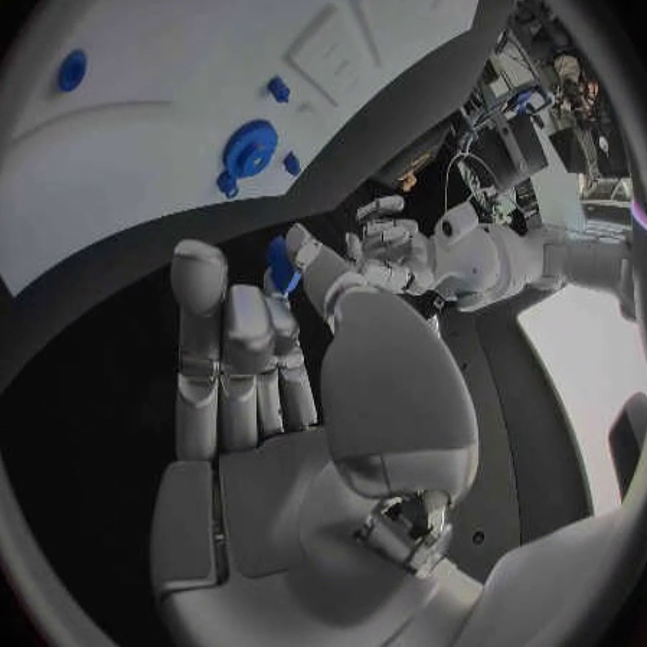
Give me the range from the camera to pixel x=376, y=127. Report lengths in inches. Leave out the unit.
11.8

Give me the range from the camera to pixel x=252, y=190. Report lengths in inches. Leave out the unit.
9.5

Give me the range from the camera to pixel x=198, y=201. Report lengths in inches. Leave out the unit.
6.8

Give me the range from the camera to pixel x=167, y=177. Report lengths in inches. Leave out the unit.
4.6

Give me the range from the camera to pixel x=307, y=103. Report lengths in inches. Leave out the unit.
6.0

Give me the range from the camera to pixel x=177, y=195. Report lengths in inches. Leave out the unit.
5.6

